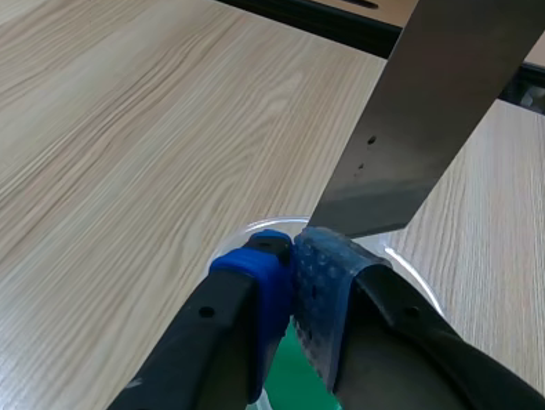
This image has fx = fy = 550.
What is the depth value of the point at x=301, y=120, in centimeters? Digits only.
45.3
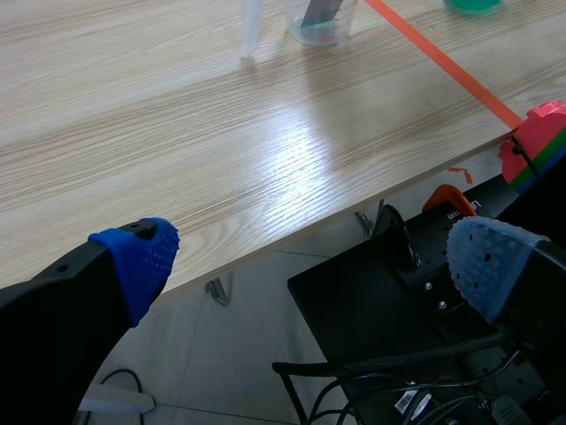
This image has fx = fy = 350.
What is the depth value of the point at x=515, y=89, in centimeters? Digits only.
36.7
